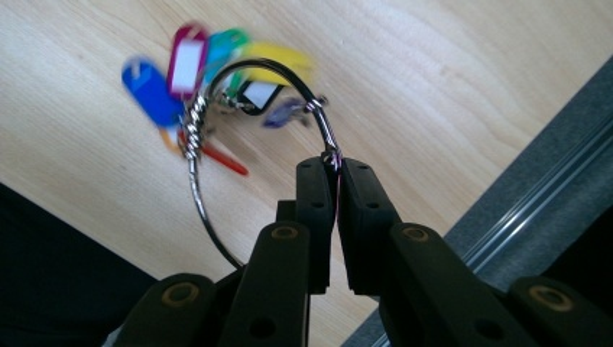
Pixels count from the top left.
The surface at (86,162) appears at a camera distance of 0.199 m.
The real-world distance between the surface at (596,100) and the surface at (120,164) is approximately 1.234 m.
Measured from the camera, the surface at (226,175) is 0.212 m away.
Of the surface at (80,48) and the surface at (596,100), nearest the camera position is the surface at (80,48).
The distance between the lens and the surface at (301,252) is 0.067 m.
